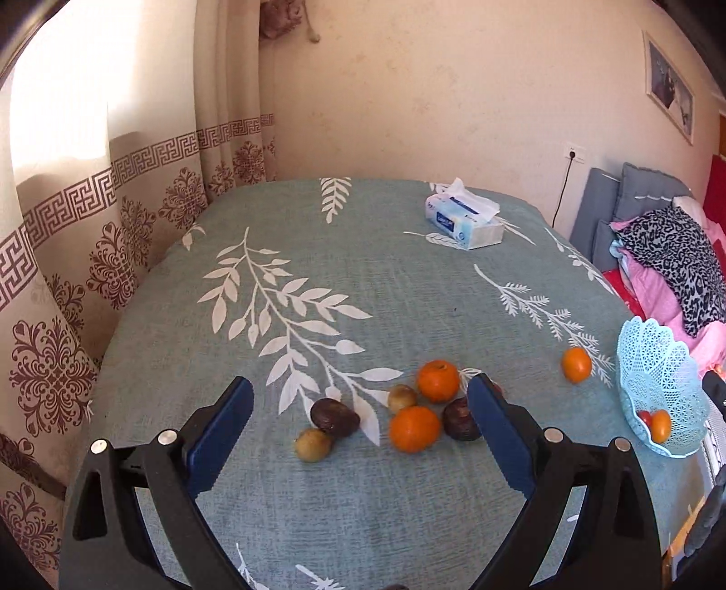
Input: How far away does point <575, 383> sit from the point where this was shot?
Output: 24 centimetres.
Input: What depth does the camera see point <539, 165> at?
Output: 111 centimetres.
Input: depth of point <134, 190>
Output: 35 centimetres.
